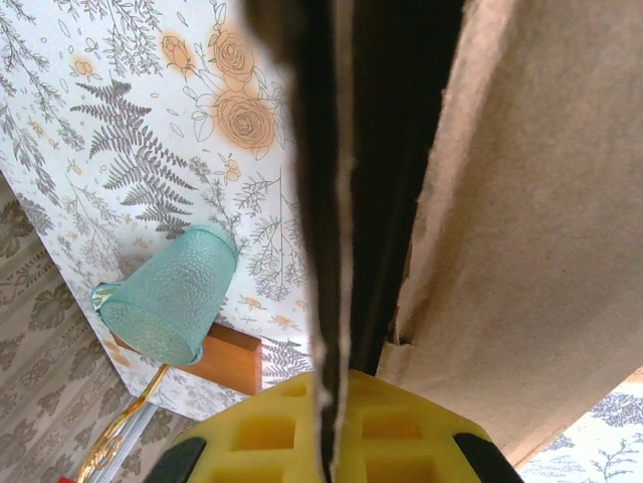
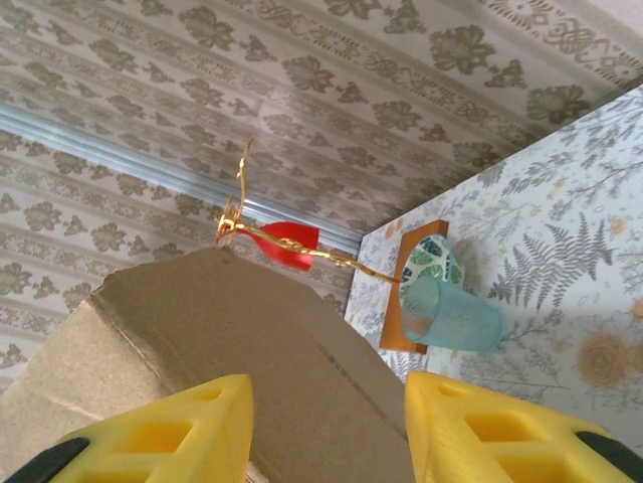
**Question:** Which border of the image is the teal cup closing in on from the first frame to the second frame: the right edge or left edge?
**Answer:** right edge

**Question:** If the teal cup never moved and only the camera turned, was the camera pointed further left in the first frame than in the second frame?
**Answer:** no

